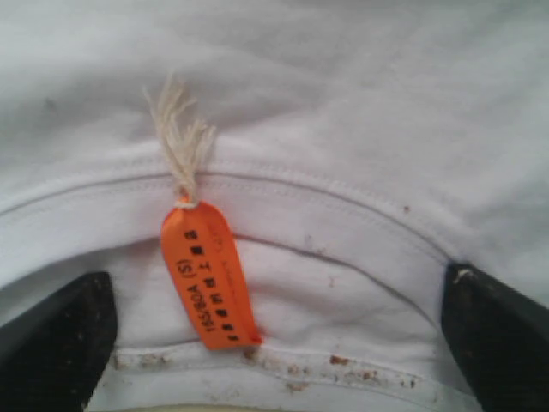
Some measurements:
In the end effector's own frame, reaching the ribbed collar at (343,215) takes a move of 0.017 m right, 0.024 m up and 0.004 m forward.
In the wrist camera view, aligning the jaws with the orange neck tag at (210,275) takes a move of 0.018 m left and 0.012 m up.
The orange neck tag at (210,275) sits 0.109 m from the camera.
